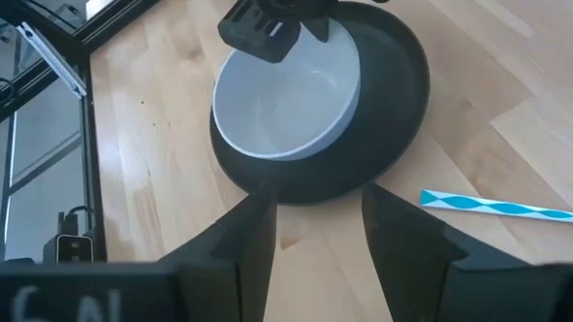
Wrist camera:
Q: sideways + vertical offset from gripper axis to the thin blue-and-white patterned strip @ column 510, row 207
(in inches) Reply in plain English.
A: The sideways and vertical offset from the gripper's axis to the thin blue-and-white patterned strip @ column 510, row 207 is 6.6 in to the right and 3.2 in down.
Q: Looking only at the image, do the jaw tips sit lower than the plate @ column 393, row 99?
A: Yes.
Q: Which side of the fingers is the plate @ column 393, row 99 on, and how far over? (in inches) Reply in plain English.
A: The side-to-side move that centers the gripper on the plate @ column 393, row 99 is 3.6 in to the right.
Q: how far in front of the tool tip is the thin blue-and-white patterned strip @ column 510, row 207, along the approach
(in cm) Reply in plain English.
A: The along-axis distance from the fingertips to the thin blue-and-white patterned strip @ column 510, row 207 works out to 12.9 cm.
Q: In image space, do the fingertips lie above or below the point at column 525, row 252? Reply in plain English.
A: The fingertips appear above the point at column 525, row 252 in the picture.
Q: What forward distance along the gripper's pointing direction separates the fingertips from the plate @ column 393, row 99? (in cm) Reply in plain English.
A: The axial distance from the jaws to the plate @ column 393, row 99 is 22.9 cm.
